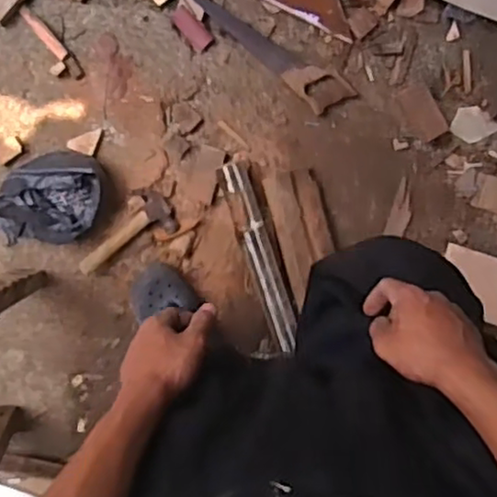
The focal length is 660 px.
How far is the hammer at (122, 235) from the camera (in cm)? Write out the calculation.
Opposite edges: (79, 264), (170, 205)
Physical span across the line of sight ≈ 21.7 cm
Span in the image = √((170 - 79)² + (264 - 205)²) = 108 px
Depth = focal length × physical span / span in the image = 660 × 21.7 / 108 = 132.6 cm
